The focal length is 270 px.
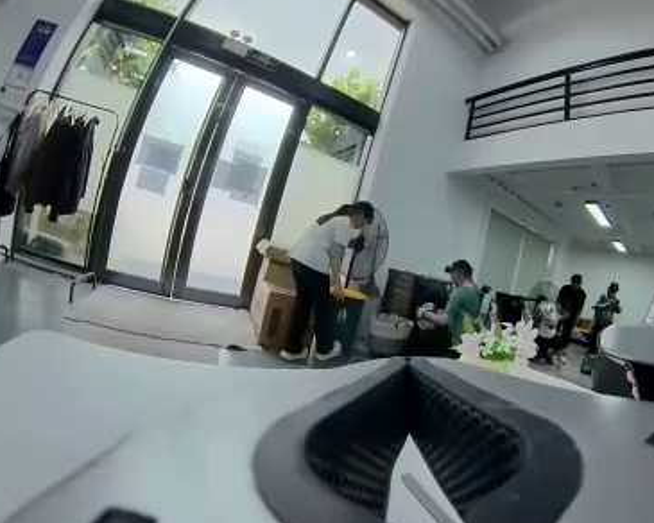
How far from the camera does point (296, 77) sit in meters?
2.76

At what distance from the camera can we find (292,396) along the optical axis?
453mm

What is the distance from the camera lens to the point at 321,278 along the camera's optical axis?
85.70 inches

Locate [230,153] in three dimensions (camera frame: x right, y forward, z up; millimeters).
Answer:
(-1055, 2772, 1101)

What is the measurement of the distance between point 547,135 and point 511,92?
1.16 metres

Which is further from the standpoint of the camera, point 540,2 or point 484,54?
point 484,54

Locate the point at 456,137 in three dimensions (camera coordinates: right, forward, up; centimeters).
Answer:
(183.2, 339.8, 184.5)

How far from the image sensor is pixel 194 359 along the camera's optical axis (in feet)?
6.13

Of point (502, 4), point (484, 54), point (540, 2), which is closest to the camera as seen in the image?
point (540, 2)

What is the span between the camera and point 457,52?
3180 mm

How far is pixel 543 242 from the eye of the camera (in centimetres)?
498.1

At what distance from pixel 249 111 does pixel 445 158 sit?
8.570 feet

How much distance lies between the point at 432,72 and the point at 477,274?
3.39 m

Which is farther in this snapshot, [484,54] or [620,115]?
[484,54]

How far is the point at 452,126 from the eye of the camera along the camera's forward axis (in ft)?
10.98

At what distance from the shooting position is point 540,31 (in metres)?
2.26

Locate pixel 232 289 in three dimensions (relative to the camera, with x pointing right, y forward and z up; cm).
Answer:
(-102.4, 301.3, -30.4)

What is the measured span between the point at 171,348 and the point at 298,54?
321.9 cm

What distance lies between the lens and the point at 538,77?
2.27 meters

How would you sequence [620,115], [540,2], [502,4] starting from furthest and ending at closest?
[502,4], [540,2], [620,115]

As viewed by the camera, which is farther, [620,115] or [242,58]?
[242,58]

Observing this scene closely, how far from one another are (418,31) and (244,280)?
4053 millimetres

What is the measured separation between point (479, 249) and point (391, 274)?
2.03 metres
